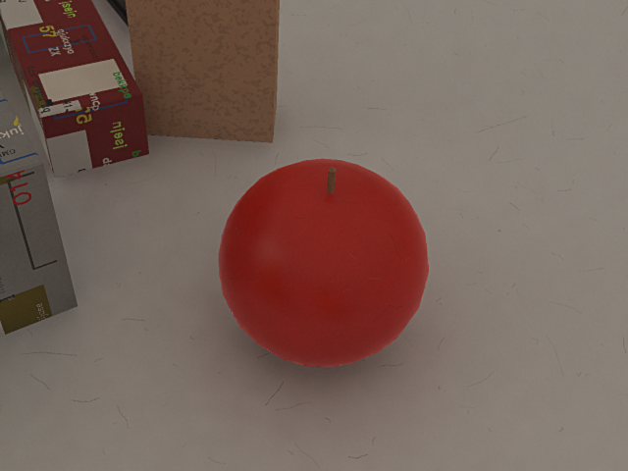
1. How far is point <236, 24> from where the picture was taken? I need it in metres.
0.359 m
2. between point <128, 7> and point <60, 245> which is further from camera
point <128, 7>
3. I'd like the distance from the camera to point <90, 418>. I need it in metres.
0.296 m
4. Is point <242, 396> further back in the scene than point <210, 78>? True or false?
false
5. I need the actual distance from point <242, 396> to point <210, 78>, not the on-screen one. I need it in metres.
0.155 m
6. How far is point <212, 245> from me, looking through this camera? I need it in metres.
0.358 m
